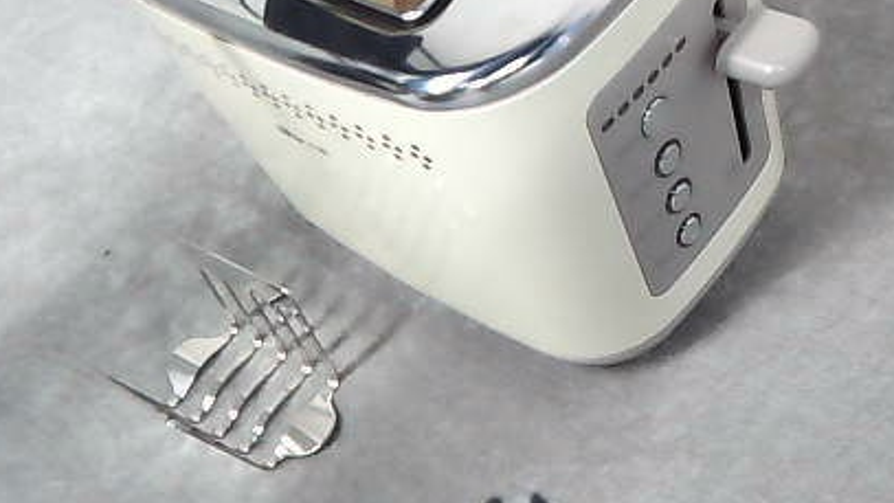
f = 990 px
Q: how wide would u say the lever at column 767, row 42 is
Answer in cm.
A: Somewhere near 2.7 cm.
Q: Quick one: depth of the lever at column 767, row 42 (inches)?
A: Roughly 12.9 in from the viewpoint.
